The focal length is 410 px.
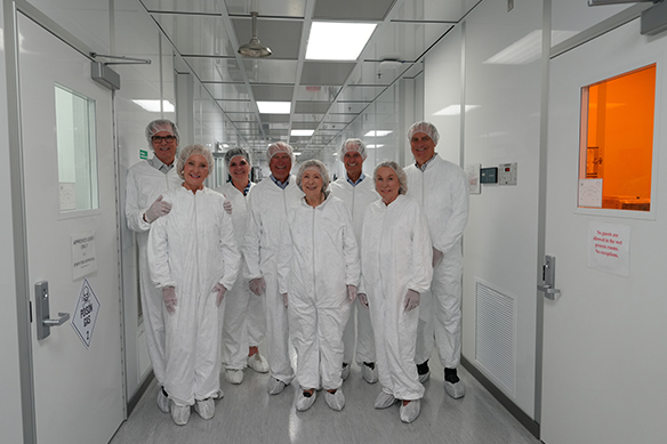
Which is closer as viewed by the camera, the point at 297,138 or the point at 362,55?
the point at 362,55

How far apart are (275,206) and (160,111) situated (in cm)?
126

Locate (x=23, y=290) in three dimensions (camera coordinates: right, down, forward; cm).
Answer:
(-111, 25, 150)

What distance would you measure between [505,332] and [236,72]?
3.57 metres

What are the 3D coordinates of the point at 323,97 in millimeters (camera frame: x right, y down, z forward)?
(-127, -1635, 5435)

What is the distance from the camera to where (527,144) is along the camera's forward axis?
2306 mm

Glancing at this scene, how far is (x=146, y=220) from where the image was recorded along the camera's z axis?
93.9 inches

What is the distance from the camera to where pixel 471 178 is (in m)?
3.03

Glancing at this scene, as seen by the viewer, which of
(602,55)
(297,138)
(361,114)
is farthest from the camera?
(297,138)

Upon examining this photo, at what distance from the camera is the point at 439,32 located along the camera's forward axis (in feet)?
11.0

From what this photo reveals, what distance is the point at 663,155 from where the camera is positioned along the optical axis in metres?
1.48

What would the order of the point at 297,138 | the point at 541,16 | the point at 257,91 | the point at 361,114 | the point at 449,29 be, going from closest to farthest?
the point at 541,16 → the point at 449,29 → the point at 257,91 → the point at 361,114 → the point at 297,138

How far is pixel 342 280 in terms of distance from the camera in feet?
8.27

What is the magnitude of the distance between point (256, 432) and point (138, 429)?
0.69 metres

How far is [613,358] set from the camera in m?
1.72

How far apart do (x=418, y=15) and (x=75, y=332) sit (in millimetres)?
2885

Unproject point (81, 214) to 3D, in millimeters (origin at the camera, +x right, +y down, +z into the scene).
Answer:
(-1175, -37, 1941)

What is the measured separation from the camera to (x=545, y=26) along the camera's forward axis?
2.12 meters

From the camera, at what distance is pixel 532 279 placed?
90.1 inches

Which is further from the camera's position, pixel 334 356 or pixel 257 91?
pixel 257 91

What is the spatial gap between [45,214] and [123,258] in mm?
858

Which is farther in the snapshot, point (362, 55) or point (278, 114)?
point (278, 114)

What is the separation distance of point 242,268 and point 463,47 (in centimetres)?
233
